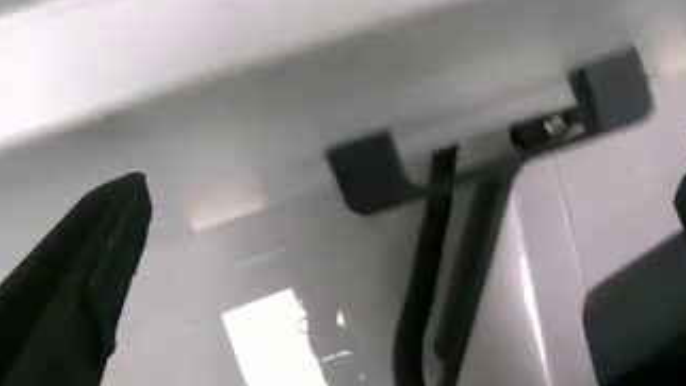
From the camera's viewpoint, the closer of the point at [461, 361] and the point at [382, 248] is the point at [461, 361].
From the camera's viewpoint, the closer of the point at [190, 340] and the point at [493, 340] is the point at [493, 340].
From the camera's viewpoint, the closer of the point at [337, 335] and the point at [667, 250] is the point at [667, 250].
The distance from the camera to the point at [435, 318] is 468 mm.
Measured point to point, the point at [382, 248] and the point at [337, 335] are 76 mm apart.
